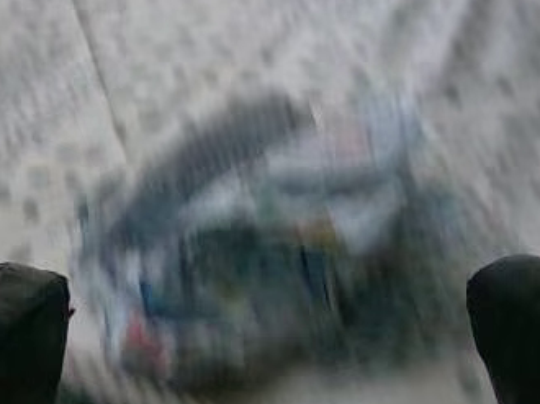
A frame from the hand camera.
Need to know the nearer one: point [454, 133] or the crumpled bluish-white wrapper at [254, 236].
The crumpled bluish-white wrapper at [254, 236]

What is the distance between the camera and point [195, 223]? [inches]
~5.7 in

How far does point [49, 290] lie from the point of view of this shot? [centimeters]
~8.9 cm

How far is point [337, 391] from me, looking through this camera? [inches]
~6.1 in

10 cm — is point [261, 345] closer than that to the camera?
No

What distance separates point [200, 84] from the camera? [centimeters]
~25.7 cm

